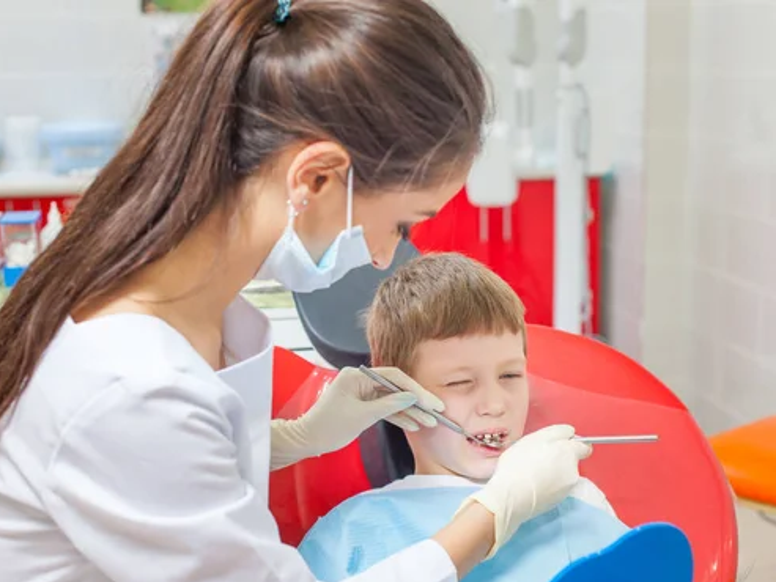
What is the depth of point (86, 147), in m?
3.885
